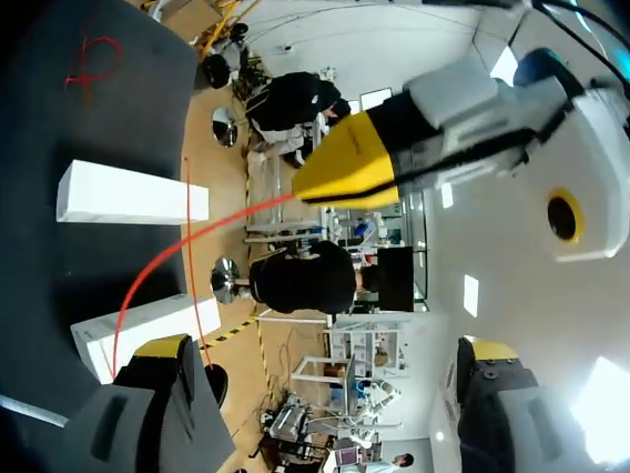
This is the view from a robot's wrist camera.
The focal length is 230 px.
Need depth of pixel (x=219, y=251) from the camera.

1.710 m.

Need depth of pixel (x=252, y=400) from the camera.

1.763 m.

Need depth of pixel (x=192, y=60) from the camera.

0.435 m.

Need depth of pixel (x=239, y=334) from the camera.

1.809 m.

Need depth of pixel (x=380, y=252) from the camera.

2.145 m.

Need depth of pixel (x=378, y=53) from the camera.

2.186 m.

